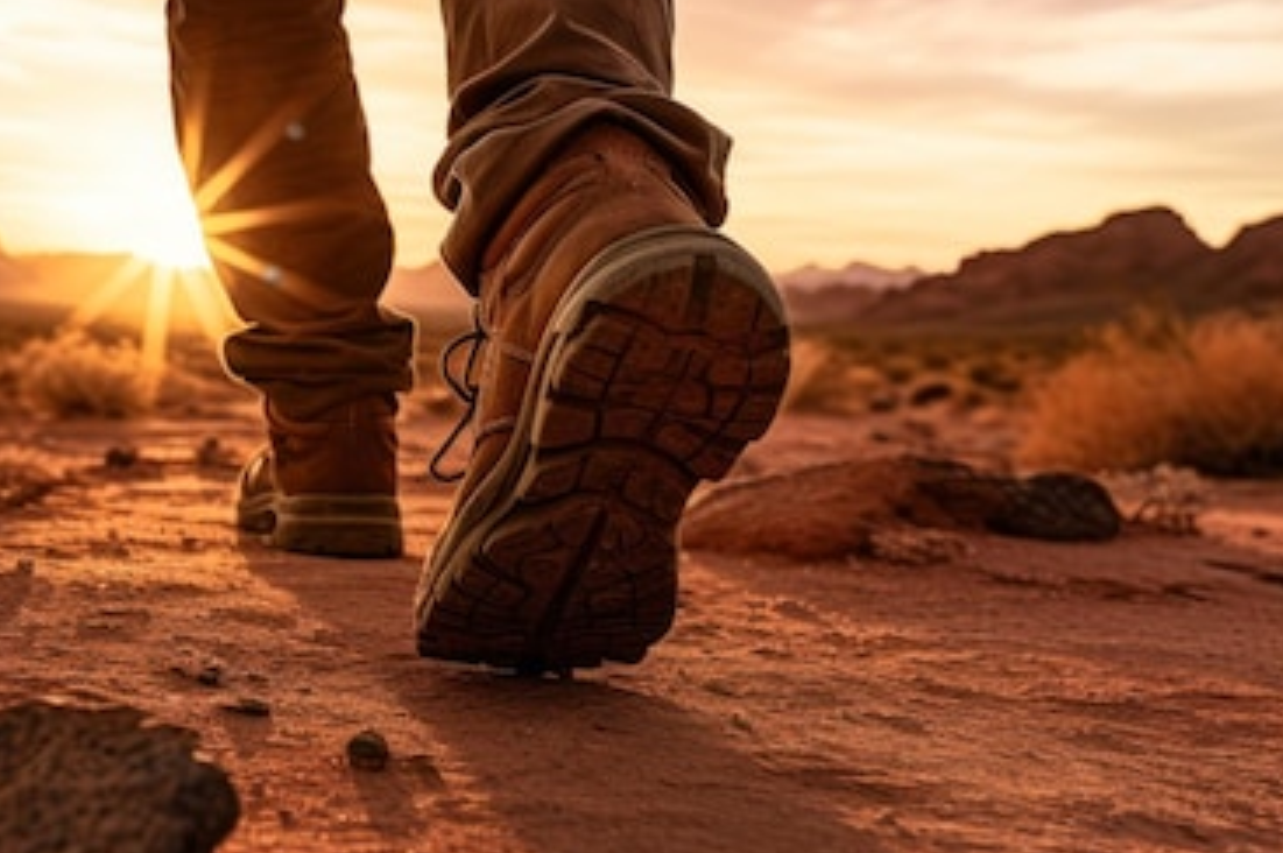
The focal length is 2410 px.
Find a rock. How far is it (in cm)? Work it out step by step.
Location: (893, 505)
Endpoints: (686, 515), (1113, 501)
Apparent size = √((1113 - 686)² + (515 - 501)²) = 427 px
Actual size ≈ 35.2 cm
Distance from the camera = focal length × actual size / apparent size = 2410 × 35.2 / 427 = 198.7 cm
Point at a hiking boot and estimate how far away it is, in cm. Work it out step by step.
Location: (596, 414)
Endpoints: (526, 665), (665, 169)
Apparent size = √((665 - 526)² + (665 - 169)²) = 515 px
Actual size ≈ 26.5 cm
Distance from the camera = focal length × actual size / apparent size = 2410 × 26.5 / 515 = 124.0 cm
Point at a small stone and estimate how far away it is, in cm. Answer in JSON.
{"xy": [75, 812], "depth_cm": 110.7}
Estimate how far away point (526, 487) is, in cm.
123.6
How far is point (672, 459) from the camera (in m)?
1.233
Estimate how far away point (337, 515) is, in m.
1.676
